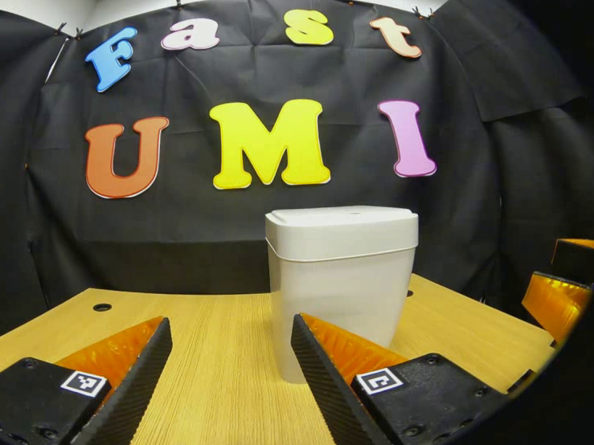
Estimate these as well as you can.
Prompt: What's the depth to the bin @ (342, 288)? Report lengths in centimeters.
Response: 26.7 cm.

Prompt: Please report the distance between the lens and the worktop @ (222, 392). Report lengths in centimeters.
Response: 26.3 cm.

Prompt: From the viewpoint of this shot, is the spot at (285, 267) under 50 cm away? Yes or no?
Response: Yes.

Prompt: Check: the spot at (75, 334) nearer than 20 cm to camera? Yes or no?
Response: No.

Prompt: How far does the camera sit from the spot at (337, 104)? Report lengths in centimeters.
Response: 70.9 cm.

